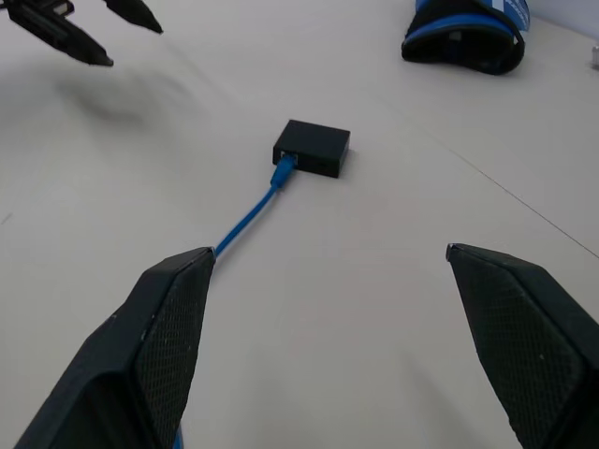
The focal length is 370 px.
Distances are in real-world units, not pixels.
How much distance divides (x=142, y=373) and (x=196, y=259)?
0.033 meters

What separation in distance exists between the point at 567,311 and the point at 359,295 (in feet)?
0.453

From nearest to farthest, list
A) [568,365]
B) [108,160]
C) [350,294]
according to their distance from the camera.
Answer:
[568,365] < [350,294] < [108,160]

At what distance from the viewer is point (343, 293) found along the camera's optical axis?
0.201 m

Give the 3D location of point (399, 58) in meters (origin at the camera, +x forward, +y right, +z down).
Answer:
(0.427, 0.122, -0.193)

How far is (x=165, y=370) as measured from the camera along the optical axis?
0.067 metres

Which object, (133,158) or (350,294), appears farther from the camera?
(133,158)

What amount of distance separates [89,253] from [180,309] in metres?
0.174

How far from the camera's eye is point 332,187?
0.266m

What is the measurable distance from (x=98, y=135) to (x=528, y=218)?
333 mm

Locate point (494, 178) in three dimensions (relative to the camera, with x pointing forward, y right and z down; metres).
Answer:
(0.284, 0.155, -0.035)

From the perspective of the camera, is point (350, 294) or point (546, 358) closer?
point (546, 358)

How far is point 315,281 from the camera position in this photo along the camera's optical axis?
0.679 feet

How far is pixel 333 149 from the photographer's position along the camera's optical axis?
271 mm

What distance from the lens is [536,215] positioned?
0.257m

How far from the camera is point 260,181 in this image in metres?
0.268

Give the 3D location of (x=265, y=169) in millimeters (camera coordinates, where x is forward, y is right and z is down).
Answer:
(278, -22, -41)

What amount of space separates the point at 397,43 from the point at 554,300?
0.457 metres

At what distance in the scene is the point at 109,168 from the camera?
27.1cm

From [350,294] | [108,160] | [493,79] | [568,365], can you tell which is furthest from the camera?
[493,79]

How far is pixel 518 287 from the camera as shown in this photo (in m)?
0.070

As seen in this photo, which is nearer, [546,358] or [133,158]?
[546,358]

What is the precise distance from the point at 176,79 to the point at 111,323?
0.350 meters
